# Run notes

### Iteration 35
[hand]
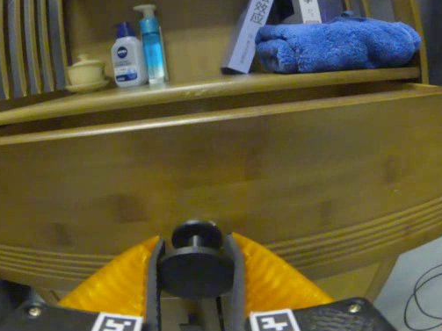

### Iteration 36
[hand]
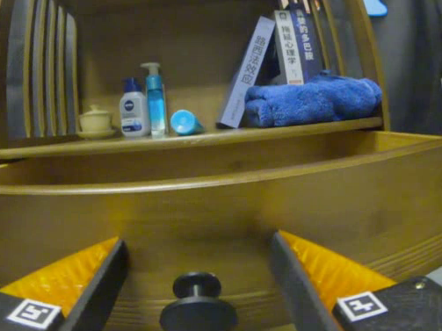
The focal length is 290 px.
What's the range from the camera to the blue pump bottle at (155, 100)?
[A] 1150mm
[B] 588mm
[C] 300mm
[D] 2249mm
[B]
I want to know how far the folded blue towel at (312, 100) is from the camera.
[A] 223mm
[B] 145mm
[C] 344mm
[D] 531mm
[C]
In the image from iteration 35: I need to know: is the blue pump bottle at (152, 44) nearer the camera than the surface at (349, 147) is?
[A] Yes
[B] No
[B]
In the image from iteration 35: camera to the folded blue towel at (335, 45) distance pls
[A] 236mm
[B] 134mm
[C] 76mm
[A]
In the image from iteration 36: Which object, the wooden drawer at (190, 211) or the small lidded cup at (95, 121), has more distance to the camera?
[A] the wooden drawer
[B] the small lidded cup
[B]
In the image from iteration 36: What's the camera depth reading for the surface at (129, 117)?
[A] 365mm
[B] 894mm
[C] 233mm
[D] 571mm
[D]
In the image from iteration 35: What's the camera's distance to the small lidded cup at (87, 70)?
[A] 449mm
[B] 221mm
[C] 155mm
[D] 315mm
[A]
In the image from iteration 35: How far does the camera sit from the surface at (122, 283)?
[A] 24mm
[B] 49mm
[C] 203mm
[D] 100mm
[D]
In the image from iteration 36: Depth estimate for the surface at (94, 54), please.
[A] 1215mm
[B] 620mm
[B]
